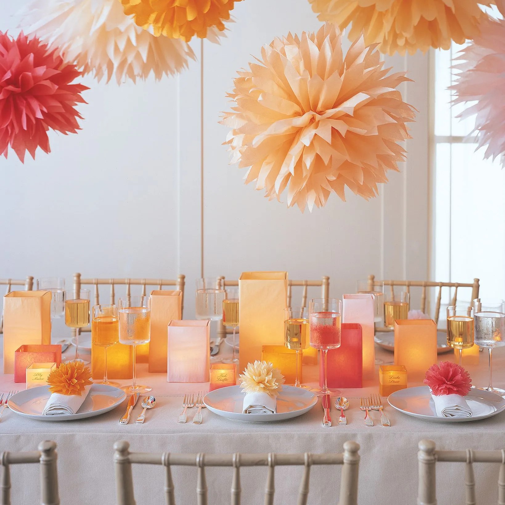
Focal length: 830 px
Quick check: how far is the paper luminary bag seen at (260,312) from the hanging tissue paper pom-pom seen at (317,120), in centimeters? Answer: around 63.0 centimeters
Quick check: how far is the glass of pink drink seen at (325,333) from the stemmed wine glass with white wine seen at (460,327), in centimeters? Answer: around 35.4 centimeters
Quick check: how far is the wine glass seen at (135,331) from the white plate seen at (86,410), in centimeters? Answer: around 24.6 centimeters
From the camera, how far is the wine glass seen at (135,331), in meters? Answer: around 2.063 meters
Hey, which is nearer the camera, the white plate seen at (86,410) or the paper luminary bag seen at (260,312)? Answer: the white plate
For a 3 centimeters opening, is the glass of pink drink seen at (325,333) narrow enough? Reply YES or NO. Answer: NO
